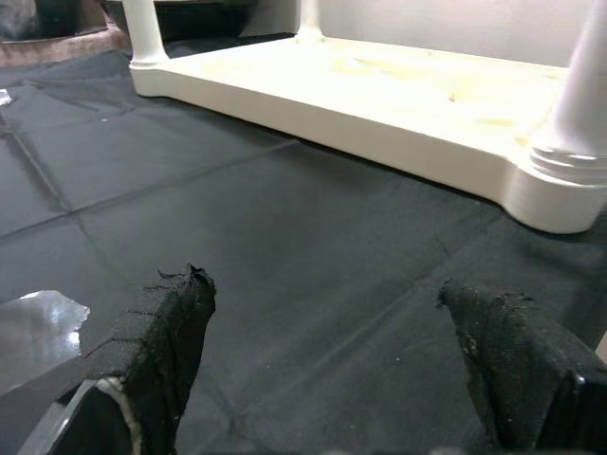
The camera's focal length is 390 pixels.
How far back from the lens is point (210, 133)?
That's 37.8cm.
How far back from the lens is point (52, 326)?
That's 17.6cm.
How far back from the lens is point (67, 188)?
That's 28.7cm.
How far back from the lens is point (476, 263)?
That's 20.9cm.
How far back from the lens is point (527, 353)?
That's 7.4cm.
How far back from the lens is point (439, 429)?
That's 13.4cm.
